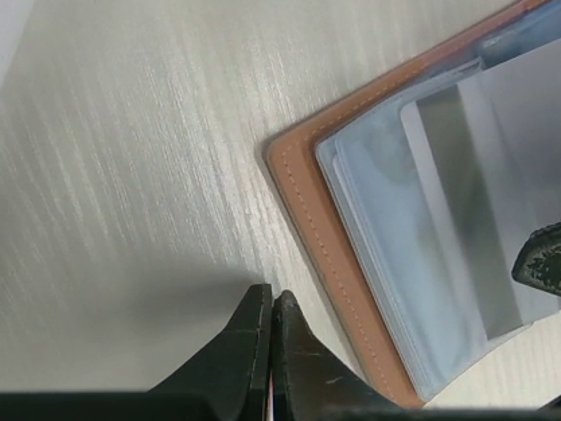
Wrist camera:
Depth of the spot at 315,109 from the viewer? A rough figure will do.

150mm

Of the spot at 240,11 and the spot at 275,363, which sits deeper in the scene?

the spot at 240,11

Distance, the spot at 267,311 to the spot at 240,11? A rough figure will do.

76mm

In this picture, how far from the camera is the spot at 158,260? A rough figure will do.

137mm

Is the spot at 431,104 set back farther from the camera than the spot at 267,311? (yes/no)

yes

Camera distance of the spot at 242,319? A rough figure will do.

115mm

